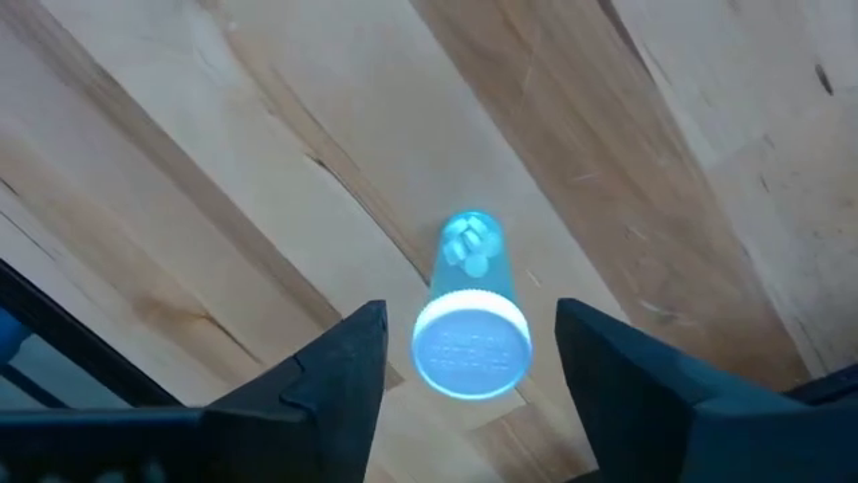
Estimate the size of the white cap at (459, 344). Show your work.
Physical span ≈ 2.5 cm
Opposite edges: (412, 344), (530, 344)
Span in pixels = 530 − 412 = 118 px
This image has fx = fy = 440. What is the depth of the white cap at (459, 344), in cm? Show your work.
Distance from the camera = focal length × physical span / span in pixels = 440 × 2.5 / 118 = 9.3 cm
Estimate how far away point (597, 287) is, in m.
0.153
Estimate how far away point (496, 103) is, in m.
0.130
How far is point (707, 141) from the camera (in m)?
0.130
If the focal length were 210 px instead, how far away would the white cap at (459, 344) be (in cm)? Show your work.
Distance from the camera = focal length × physical span / span in pixels = 210 × 2.5 / 118 = 4.4 cm
